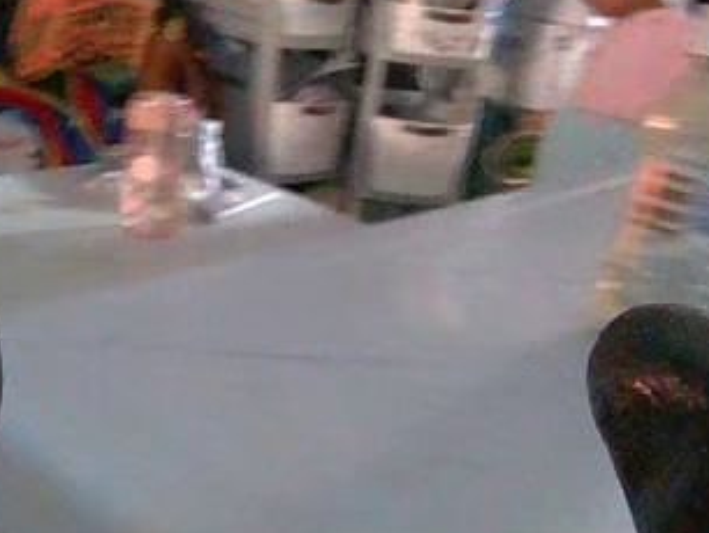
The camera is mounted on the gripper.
> Measure the straight-line distance from the surface at <260, 378> to the surface at <202, 494>.
~7.8 cm
> Measure the straight-line distance from the surface at <663, 409> to the surface at <172, 490>.
~22.9 cm
> Measure the straight-line distance from the surface at <239, 446> to the surface at <130, 517>.
~5.3 cm
> How far does the surface at <172, 490> lie from the point of view of this shot?
~29.4 cm
> Report the depth value at the surface at <260, 378>.
~36.6 cm
> depth from camera for the surface at <663, 409>
~9.0 cm
